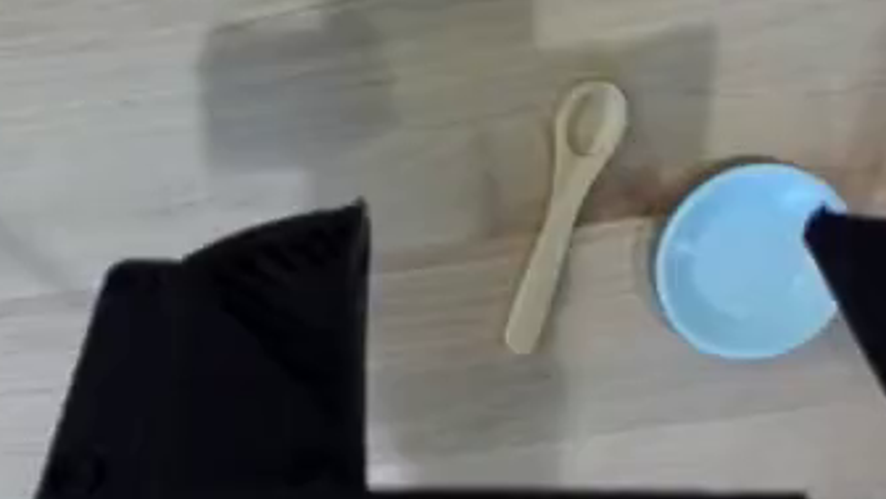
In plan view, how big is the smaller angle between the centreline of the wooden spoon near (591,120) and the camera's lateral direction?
Approx. 70 degrees
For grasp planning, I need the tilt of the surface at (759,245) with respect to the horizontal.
Approx. 3 degrees
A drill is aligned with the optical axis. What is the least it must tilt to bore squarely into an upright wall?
Approx. 70 degrees
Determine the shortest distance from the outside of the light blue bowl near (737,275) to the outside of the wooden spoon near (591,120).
Approx. 3 centimetres
